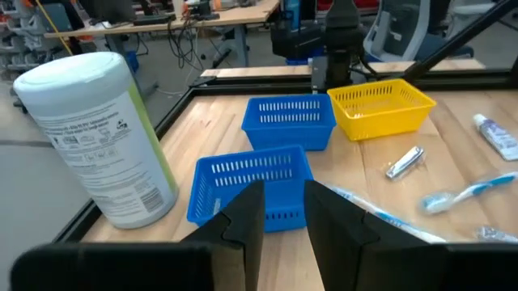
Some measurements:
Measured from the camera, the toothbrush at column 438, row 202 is 13.4 in away.
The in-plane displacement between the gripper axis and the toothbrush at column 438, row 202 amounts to 8.7 in right and 5.1 in down.
